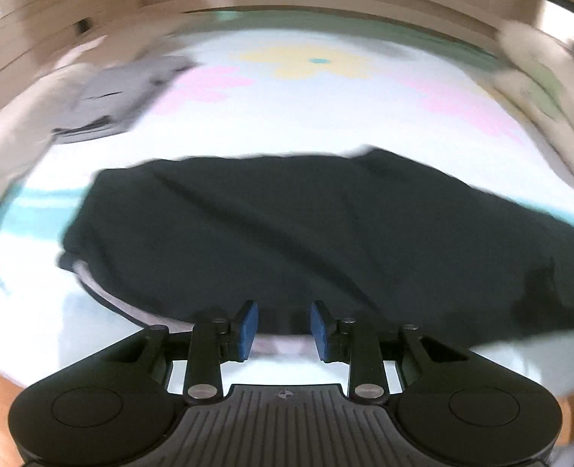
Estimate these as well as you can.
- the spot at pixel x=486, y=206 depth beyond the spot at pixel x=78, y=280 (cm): 8.4
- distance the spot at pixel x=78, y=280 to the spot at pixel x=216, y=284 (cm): 15.7
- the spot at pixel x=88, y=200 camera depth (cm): 27.8
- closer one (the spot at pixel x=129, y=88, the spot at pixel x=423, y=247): spot at pixel x=423, y=247
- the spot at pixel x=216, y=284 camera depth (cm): 24.2
